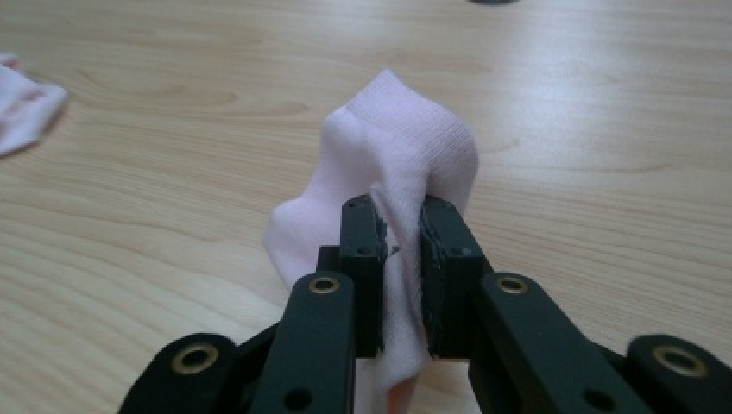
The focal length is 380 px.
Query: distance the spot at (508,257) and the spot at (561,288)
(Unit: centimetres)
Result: Straight line: 2.2 cm.
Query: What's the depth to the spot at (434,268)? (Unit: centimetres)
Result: Around 7.9 cm.
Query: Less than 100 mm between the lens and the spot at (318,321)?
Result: Yes
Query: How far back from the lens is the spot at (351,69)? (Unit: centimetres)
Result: 23.8 cm or so.
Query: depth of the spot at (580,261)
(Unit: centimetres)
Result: 14.4 cm or so.
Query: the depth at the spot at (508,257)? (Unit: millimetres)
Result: It's about 148 mm away.
